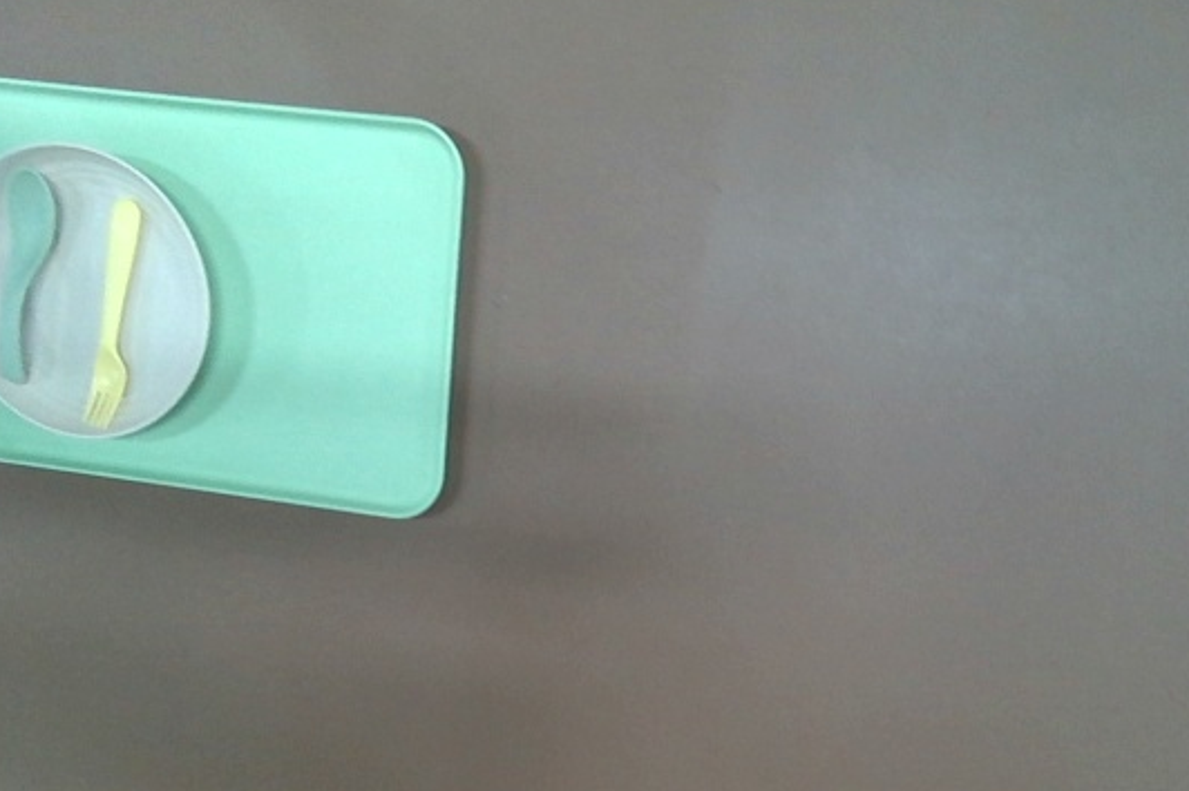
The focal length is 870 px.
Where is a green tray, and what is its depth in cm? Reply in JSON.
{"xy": [322, 215], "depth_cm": 58.0}
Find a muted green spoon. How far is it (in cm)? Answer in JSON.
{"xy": [30, 193], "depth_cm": 58.2}
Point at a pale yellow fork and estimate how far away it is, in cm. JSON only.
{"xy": [108, 378], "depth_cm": 61.2}
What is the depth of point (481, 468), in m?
0.604
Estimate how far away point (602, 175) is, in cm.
55.3
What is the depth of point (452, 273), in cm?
57.6
